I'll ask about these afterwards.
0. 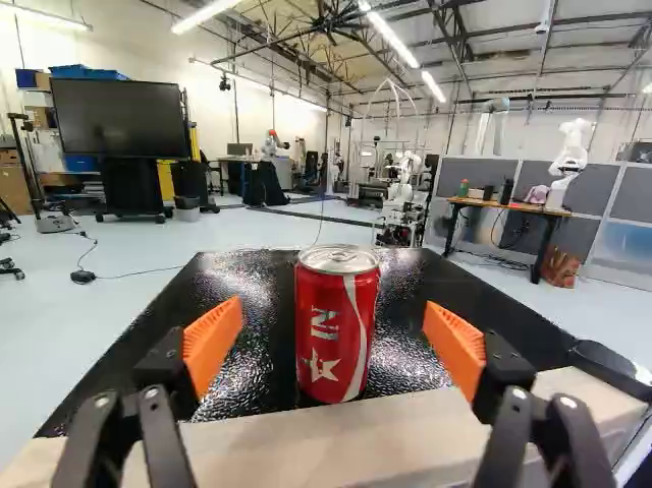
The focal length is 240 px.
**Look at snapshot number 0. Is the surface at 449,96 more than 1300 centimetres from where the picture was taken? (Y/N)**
N.

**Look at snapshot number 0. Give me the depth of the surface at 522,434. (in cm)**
9 centimetres.

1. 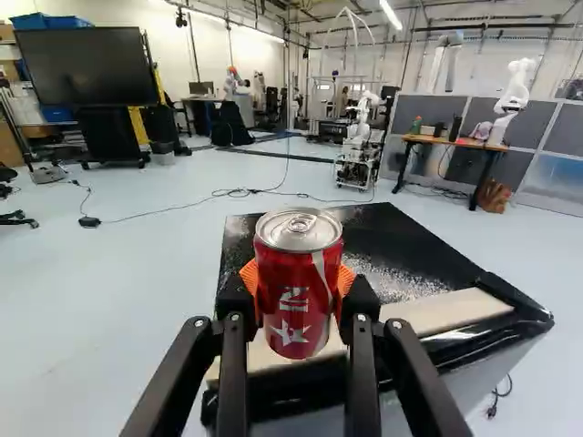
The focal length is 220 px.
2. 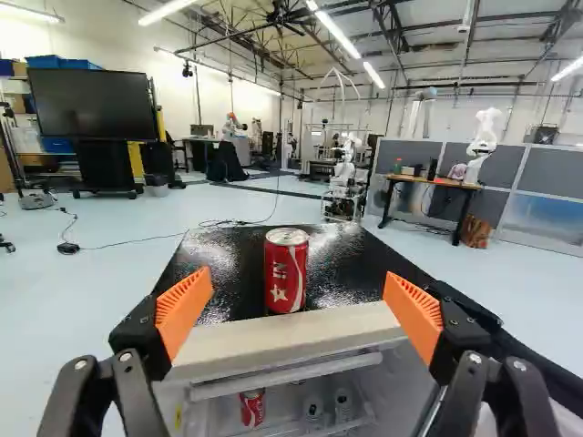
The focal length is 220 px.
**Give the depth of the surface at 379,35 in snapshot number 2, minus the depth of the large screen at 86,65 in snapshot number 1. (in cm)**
353 centimetres.

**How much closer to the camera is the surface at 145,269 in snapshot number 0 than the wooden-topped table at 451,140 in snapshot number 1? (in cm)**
35 centimetres.

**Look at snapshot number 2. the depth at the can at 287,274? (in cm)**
30 centimetres.

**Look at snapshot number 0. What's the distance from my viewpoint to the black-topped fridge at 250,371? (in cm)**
23 centimetres.

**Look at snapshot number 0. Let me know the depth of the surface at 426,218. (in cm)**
316 centimetres.

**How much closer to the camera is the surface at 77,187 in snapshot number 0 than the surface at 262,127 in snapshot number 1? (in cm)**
391 centimetres.

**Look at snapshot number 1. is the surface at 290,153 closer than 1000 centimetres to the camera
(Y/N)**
Y.

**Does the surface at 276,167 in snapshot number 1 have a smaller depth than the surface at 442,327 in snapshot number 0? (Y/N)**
N.

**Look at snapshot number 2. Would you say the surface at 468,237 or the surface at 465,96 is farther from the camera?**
The surface at 465,96.

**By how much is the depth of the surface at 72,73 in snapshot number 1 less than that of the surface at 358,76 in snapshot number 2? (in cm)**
485 centimetres.

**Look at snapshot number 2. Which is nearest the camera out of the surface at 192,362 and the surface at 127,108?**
The surface at 192,362.

